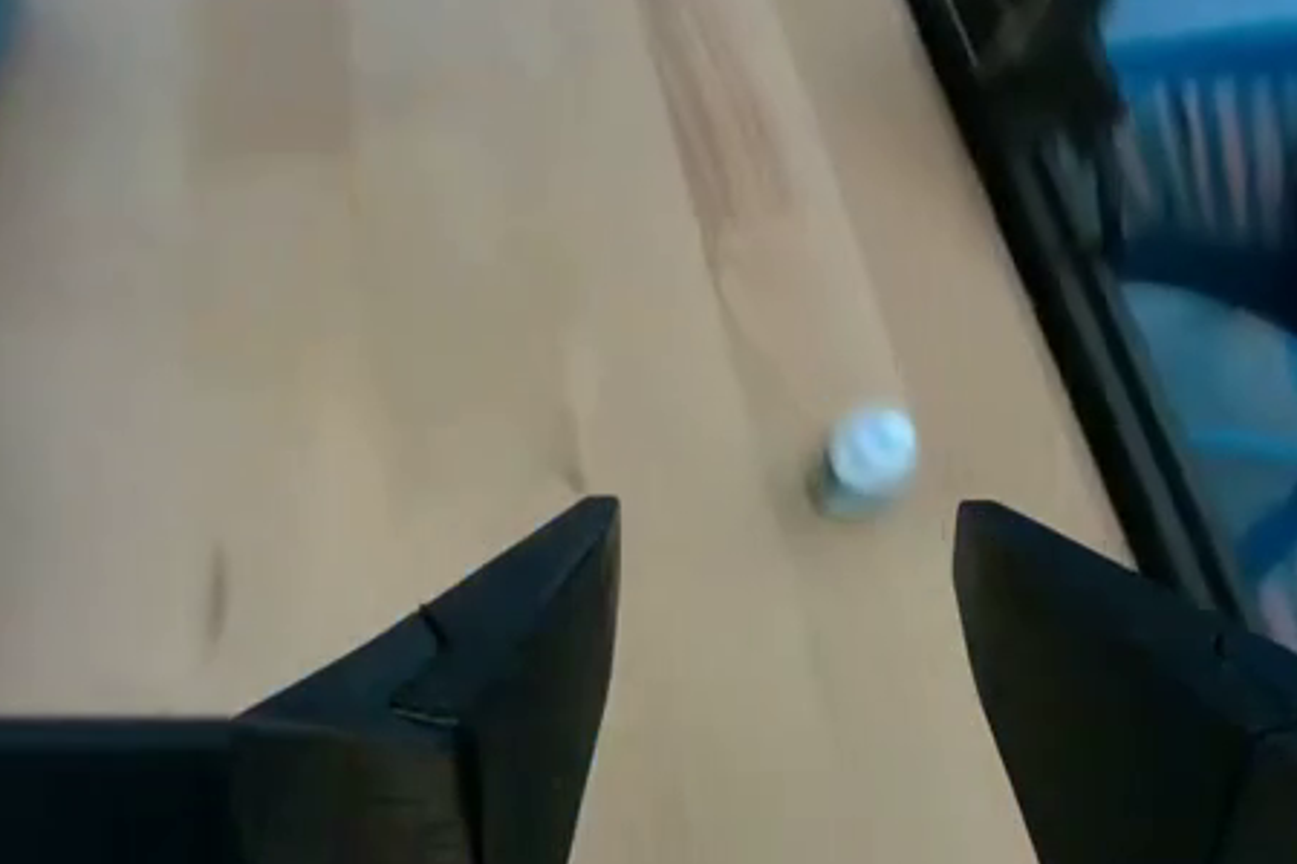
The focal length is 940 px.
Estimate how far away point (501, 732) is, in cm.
6.4
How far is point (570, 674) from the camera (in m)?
0.081
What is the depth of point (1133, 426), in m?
0.272
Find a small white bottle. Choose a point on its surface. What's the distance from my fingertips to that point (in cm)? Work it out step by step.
Where the fingertips would meet: at (785, 540), depth: about 11.0 cm
Small white bottle: at (868, 466), depth: about 22.1 cm
Forward = object depth - fingertip depth = 22.1 - 11.0 = 11.1 cm
Right of the fingertips: about 3.0 cm
Down from the fingertips: about 0.2 cm
Straight-line distance = sqrt(forward^2 + right^2 + down^2) = sqrt(11.1^2 + 3.0^2 + 0.2^2) = 11.5 cm
